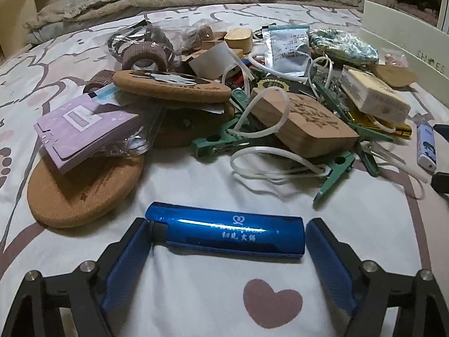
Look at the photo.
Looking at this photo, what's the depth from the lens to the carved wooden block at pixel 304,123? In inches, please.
5.0 inches
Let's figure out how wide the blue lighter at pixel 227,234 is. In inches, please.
0.8 inches
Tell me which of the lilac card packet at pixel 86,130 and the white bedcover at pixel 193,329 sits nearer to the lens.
the white bedcover
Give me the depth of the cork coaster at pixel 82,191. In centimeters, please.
10.9 centimeters
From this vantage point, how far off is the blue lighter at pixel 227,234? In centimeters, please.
9.9 centimeters
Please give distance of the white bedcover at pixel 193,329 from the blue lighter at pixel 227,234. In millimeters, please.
47 millimeters
